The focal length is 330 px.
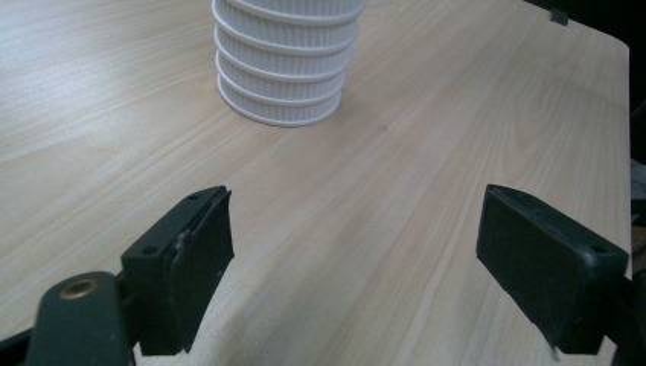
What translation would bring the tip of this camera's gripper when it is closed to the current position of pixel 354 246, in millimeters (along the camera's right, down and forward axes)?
(4, 22, 36)

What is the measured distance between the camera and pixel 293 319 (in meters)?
0.123

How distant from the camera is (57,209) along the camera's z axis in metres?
0.133

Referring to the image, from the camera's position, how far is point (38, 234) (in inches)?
4.95

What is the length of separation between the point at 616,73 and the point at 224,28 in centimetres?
41.3

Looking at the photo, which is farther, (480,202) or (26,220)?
(480,202)

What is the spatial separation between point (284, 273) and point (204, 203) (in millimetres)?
62

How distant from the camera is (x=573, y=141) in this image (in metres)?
0.243

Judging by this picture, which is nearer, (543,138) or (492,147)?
(492,147)

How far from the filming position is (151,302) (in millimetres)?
63

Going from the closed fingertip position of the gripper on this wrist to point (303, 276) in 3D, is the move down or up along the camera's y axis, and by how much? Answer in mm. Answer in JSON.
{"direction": "down", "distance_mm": 32}

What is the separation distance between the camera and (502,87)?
275mm

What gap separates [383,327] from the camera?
12.7 cm

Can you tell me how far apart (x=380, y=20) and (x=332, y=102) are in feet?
0.542

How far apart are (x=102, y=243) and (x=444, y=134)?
195 millimetres

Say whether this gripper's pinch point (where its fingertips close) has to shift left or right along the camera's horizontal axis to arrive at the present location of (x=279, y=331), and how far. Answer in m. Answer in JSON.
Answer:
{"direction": "left", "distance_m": 0.026}

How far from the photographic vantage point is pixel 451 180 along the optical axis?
18.9cm

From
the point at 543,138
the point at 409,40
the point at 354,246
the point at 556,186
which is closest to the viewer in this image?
the point at 354,246

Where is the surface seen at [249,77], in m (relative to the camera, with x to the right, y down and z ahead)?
(-0.037, -0.054, 0.170)

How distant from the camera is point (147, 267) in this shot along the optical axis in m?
0.061

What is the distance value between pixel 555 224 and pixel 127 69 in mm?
224

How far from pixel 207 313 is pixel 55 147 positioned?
0.110m

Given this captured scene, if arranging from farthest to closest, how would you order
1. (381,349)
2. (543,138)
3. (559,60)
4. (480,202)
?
(559,60) > (543,138) > (480,202) > (381,349)

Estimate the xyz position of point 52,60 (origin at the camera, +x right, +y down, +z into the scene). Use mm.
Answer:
(-156, -71, 190)

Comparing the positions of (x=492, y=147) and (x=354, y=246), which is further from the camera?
(x=492, y=147)

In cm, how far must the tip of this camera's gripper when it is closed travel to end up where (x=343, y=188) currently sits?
5.7

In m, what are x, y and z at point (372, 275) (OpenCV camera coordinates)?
(0.022, 0.040, 0.141)
